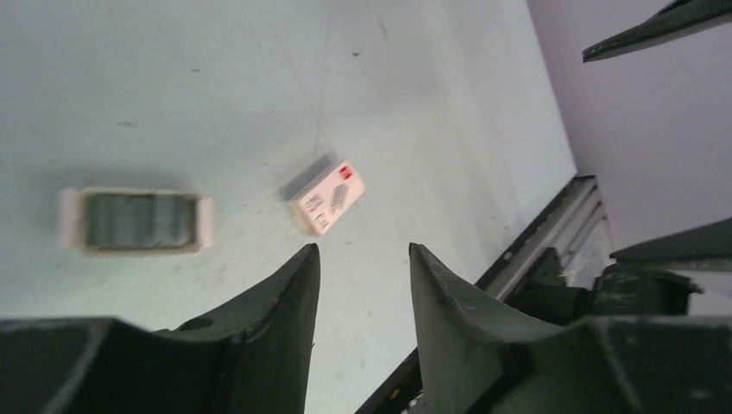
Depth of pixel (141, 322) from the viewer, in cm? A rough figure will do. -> 20 cm
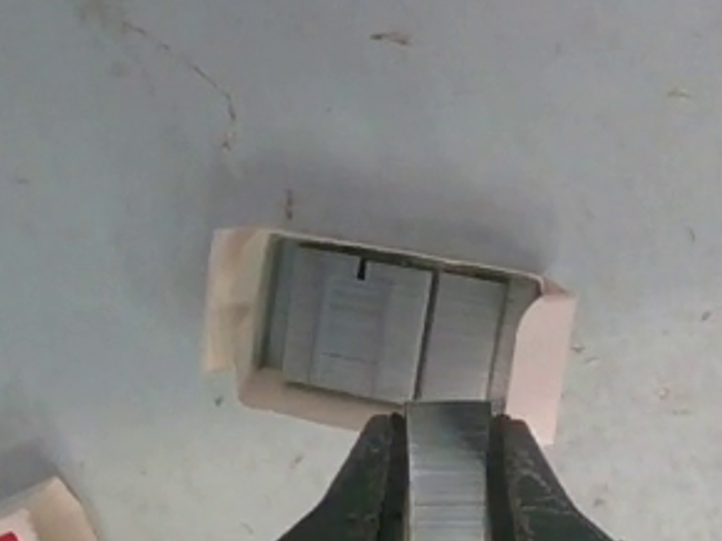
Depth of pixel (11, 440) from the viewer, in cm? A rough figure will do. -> 23 cm
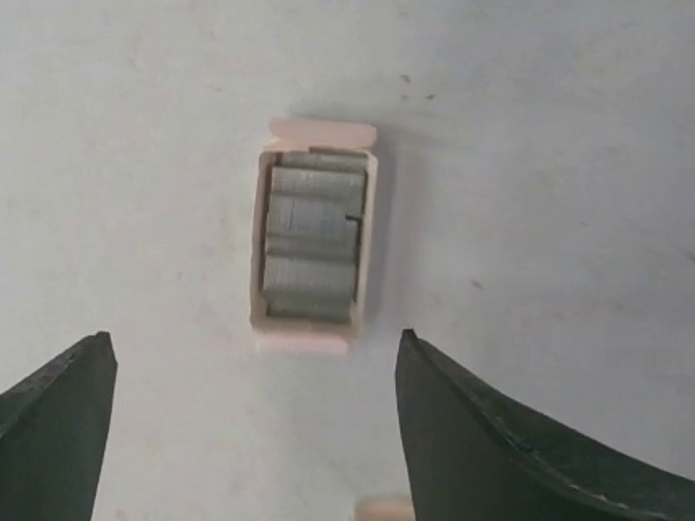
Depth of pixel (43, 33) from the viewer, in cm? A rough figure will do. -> 19 cm
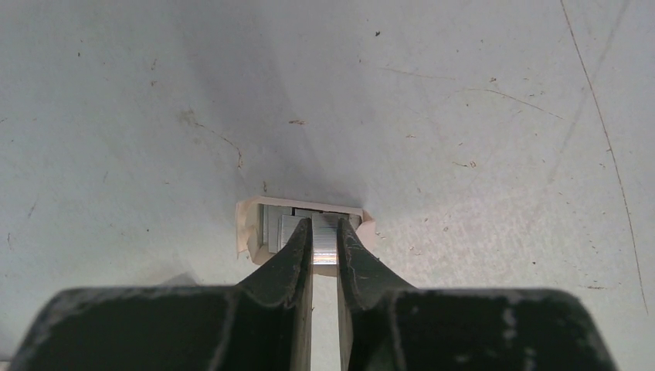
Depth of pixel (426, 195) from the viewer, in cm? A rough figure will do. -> 16 cm
